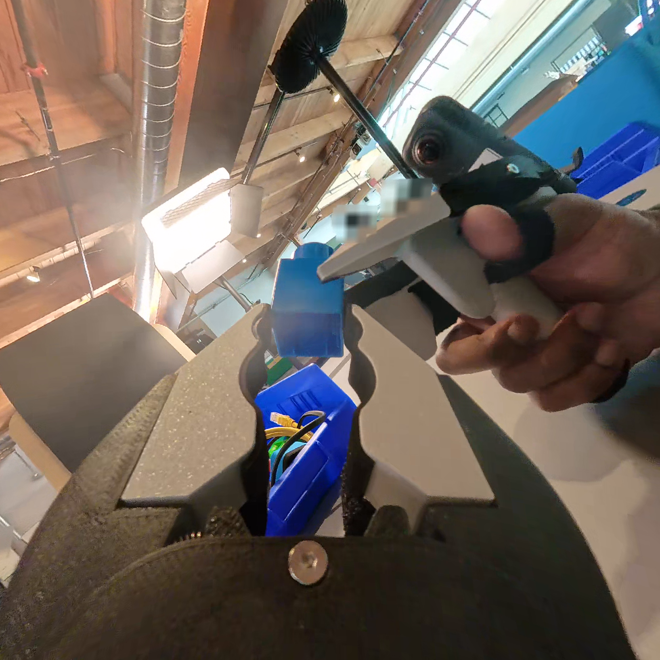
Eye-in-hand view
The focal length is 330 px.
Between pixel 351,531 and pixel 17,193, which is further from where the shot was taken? pixel 17,193
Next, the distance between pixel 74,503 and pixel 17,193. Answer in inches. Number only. 156.4
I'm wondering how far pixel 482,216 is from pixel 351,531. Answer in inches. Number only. 8.5
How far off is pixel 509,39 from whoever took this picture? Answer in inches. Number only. 200.2
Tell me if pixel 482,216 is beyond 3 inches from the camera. yep
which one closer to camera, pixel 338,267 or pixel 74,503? pixel 74,503
